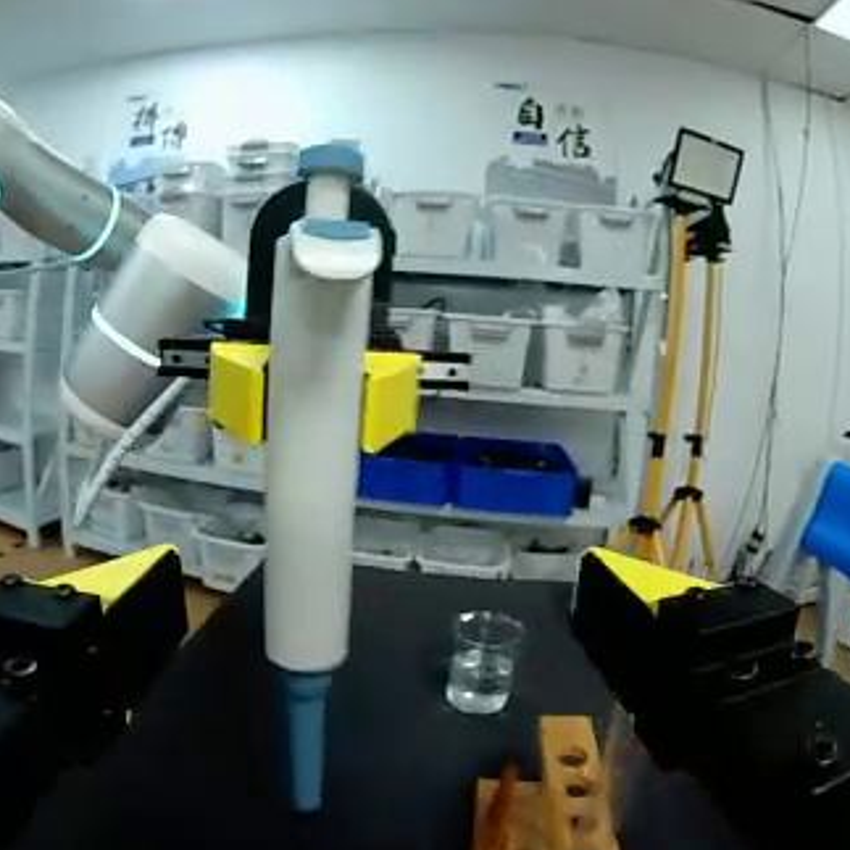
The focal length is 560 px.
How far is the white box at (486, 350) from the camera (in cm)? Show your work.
Real size ≈ 24.1 cm
Edge pixels: (451, 349), (525, 353)
Apparent size = sqrt((525 - 451)^2 + (353 - 349)^2) = 74 px
Distance from the camera = focal length * real size / apparent size = 560 * 24.1 / 74 = 182.4 cm
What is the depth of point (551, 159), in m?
2.322
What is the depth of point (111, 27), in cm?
230.2
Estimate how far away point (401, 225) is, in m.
1.887
